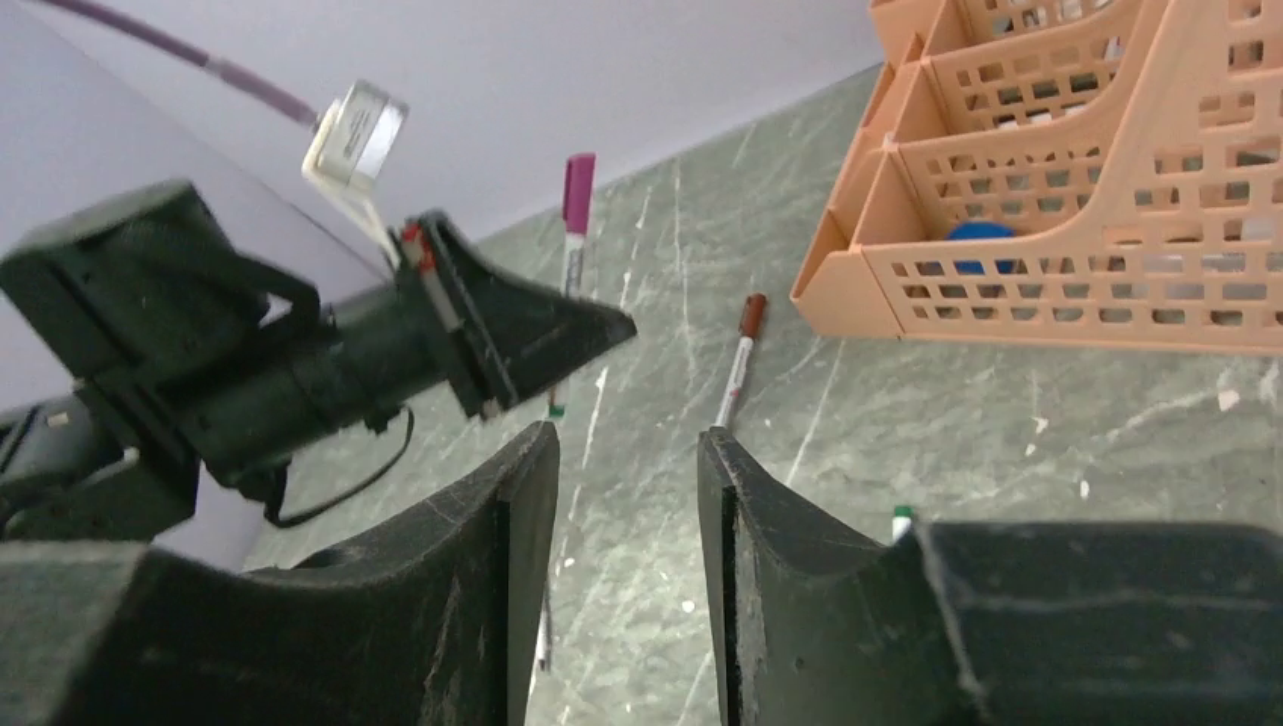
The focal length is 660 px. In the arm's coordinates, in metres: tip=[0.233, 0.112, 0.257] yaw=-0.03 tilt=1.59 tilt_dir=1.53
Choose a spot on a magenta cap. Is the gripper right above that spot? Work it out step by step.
Magenta cap: pixel (577, 192)
Where the gripper would land: (934, 696)
Error right in the picture ≈ -0.066 m
Error up in the picture ≈ 0.199 m
Picture right, in the arm's axes = (cos(yaw), sin(yaw)) = (cos(-0.03), sin(-0.03)) = (1.000, -0.030)
Picture up, in the arm's axes = (-sin(yaw), cos(yaw)) = (0.030, 1.000)
Move = error right * picture right + error up * picture up = -0.066 * (1.000, -0.030) + 0.199 * (0.030, 1.000) = (-0.060, 0.201) m
New position = tip + move = (0.233, 0.112) + (-0.060, 0.201) = (0.173, 0.313) m
Length of the move = sqrt((-0.060)^2 + 0.201^2) = 0.210 m
Lined up (within 0.02 m)? 0.210 >= 0.02, so no
